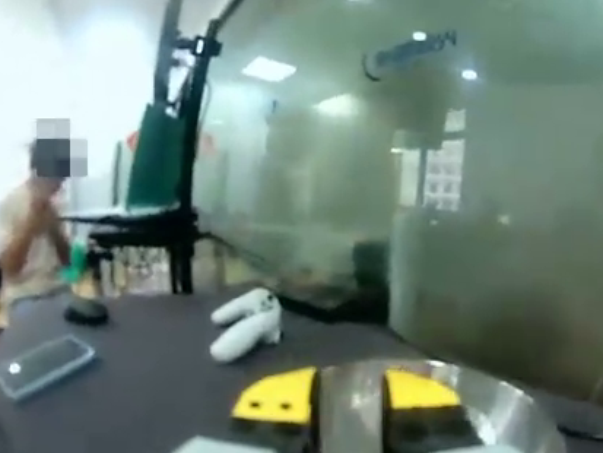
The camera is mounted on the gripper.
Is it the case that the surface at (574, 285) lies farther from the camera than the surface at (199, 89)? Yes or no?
No.
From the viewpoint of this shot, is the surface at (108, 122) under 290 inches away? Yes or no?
Yes.
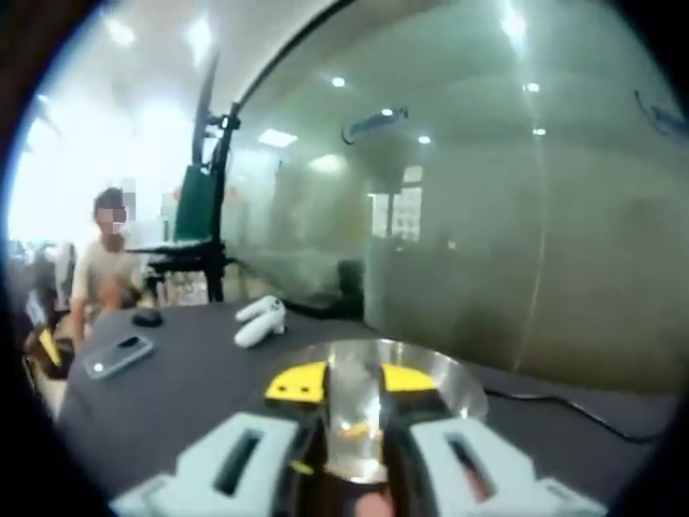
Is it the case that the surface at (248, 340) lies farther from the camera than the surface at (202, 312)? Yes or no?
No.
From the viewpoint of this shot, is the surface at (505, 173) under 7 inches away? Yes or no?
No.
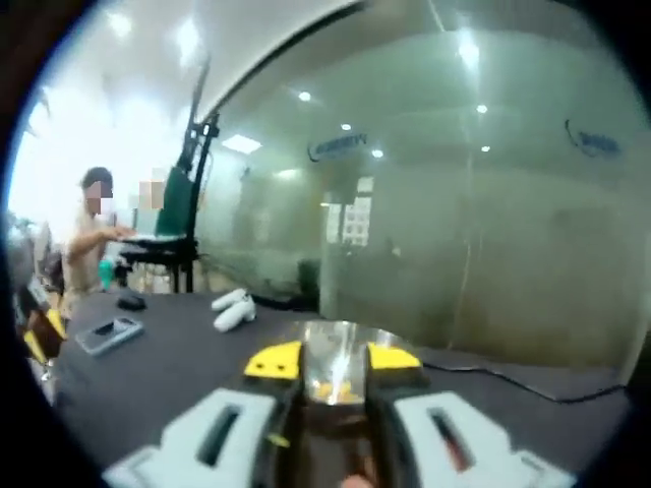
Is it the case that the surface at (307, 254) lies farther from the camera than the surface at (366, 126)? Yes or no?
Yes.
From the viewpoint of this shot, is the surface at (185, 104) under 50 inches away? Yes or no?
No.
